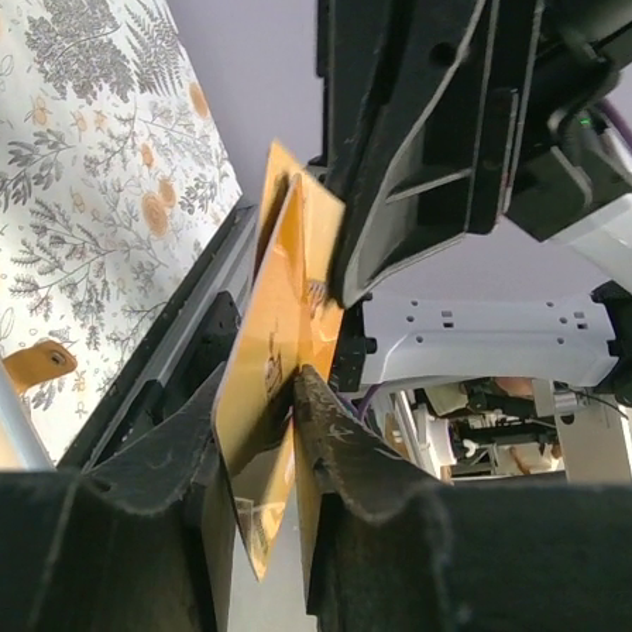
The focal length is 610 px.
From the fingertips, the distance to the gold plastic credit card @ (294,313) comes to 2.2 centimetres.
